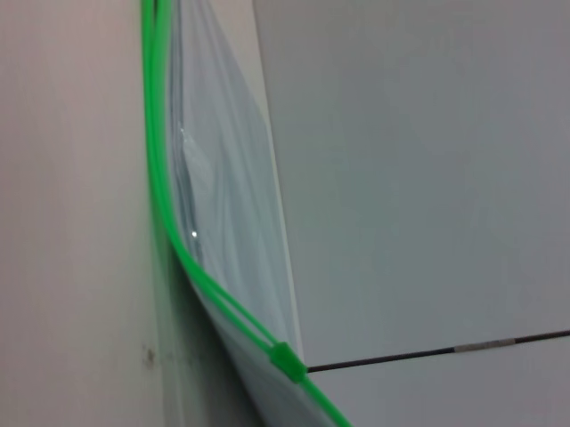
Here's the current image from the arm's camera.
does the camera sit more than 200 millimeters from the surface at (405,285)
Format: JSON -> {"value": true}
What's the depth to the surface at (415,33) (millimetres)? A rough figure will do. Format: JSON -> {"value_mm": 491}
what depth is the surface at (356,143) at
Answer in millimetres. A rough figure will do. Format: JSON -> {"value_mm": 474}
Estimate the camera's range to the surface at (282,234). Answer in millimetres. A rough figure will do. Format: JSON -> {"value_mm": 465}
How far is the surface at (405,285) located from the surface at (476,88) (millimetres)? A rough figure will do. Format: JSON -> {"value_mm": 181}
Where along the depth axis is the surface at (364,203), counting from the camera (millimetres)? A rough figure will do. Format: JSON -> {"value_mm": 457}
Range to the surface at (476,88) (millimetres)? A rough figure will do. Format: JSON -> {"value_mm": 464}
